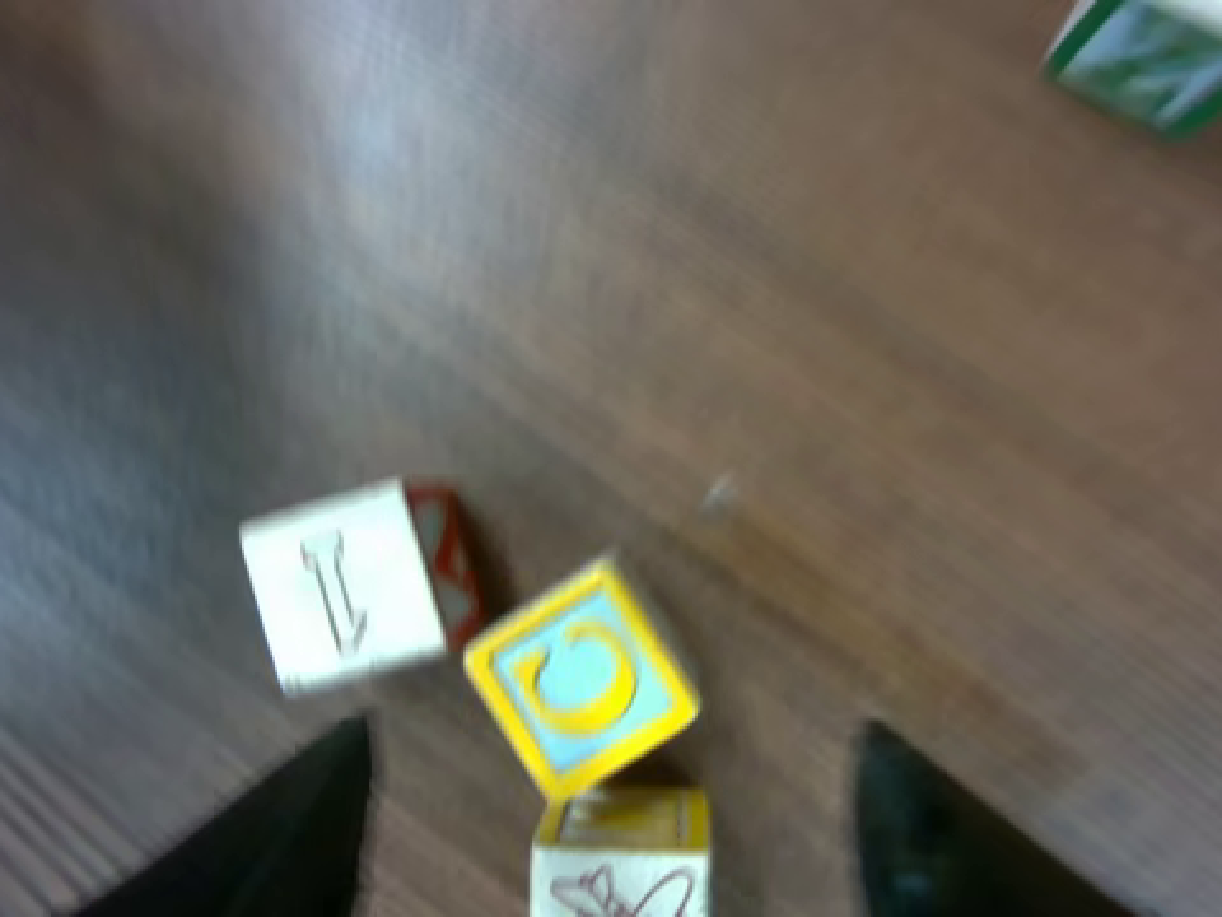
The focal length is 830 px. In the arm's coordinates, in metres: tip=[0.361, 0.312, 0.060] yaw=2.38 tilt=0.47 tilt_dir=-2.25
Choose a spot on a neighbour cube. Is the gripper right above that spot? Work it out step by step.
Neighbour cube: pixel (625, 839)
Going straight down, the gripper lands at: (624, 683)
Error right in the picture ≈ 0.000 m
Error up in the picture ≈ -0.028 m
Picture right, in the arm's axes = (cos(yaw), sin(yaw)) = (cos(2.38), sin(2.38)) = (-0.724, 0.690)
Picture up, in the arm's axes = (-sin(yaw), cos(yaw)) = (-0.690, -0.724)
Move = error right * picture right + error up * picture up = 0.000 * (-0.724, 0.690) + (-0.028) * (-0.690, -0.724) = (0.019, 0.020) m
New position = tip + move = (0.361, 0.312) + (0.019, 0.020) = (0.380, 0.332) m
Length of the move = sqrt(0.019^2 + 0.020^2) = 0.028 m
Lined up (within 0.02 m)? 0.028 >= 0.02, so no
